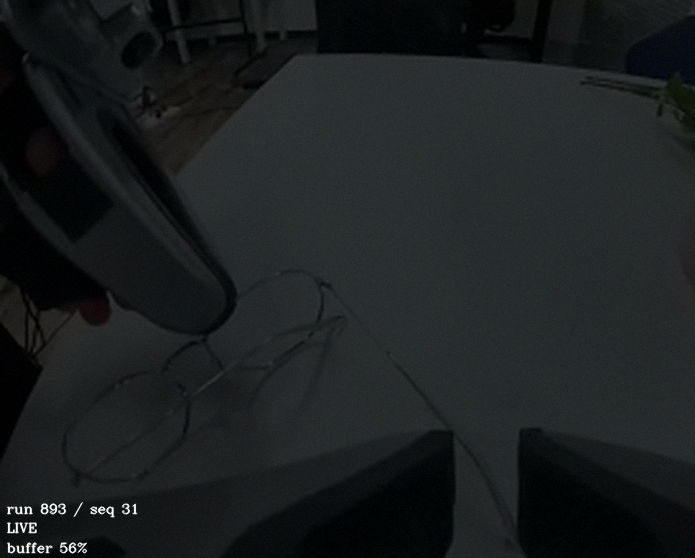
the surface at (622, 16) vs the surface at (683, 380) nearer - the surface at (683, 380)
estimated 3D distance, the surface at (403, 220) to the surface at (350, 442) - 14.2cm
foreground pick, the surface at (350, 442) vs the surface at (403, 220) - the surface at (350, 442)
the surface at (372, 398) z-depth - 17.0cm
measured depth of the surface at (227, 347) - 20.2cm
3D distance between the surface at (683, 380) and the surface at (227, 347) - 22.7cm
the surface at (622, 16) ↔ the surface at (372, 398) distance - 184.2cm
